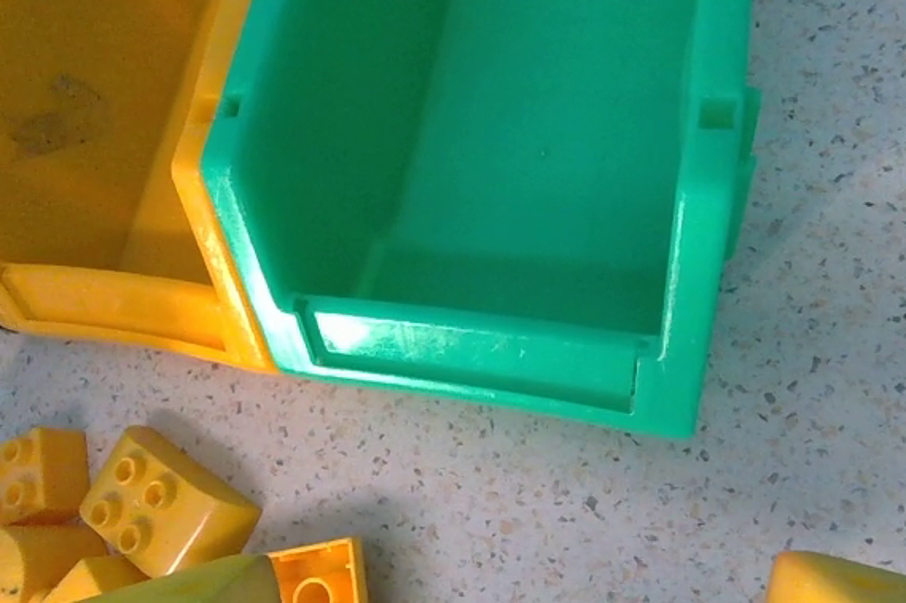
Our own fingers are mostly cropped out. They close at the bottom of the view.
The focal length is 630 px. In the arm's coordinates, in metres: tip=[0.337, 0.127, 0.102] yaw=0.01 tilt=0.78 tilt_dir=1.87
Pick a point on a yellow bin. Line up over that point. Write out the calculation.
Yellow bin: pixel (115, 53)
Spot straight below the gripper: (606, 560)
Offset right in the image ≈ -0.176 m
Offset up in the image ≈ 0.186 m
Image right, in the arm's axes = (cos(yaw), sin(yaw)) = (cos(0.01), sin(0.01)) = (1.000, 0.010)
Image up, in the arm's axes = (-sin(yaw), cos(yaw)) = (-0.010, 1.000)
Move = offset right × image right + offset up × image up = -0.176 × (1.000, 0.010) + 0.186 × (-0.010, 1.000) = (-0.178, 0.184) m
Goal = tip + move = (0.337, 0.127) + (-0.178, 0.184) = (0.159, 0.311) m
Length of the move = √((-0.178)² + 0.184²) = 0.256 m
Lined up already (within 0.02 m)? 0.256 ≥ 0.02, so no
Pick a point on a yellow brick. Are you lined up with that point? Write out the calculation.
Yellow brick: pixel (167, 514)
Spot straight below the gripper: (606, 560)
Offset right in the image ≈ -0.139 m
Offset up in the image ≈ 0.013 m
Image right, in the arm's axes = (cos(yaw), sin(yaw)) = (cos(0.01), sin(0.01)) = (1.000, 0.010)
Image up, in the arm's axes = (-sin(yaw), cos(yaw)) = (-0.010, 1.000)
Move = offset right × image right + offset up × image up = -0.139 × (1.000, 0.010) + 0.013 × (-0.010, 1.000) = (-0.139, 0.012) m
Goal = tip + move = (0.337, 0.127) + (-0.139, 0.012) = (0.198, 0.139) m
Length of the move = √((-0.139)² + 0.012²) = 0.140 m
Lined up (within 0.02 m)? 0.140 ≥ 0.02, so no
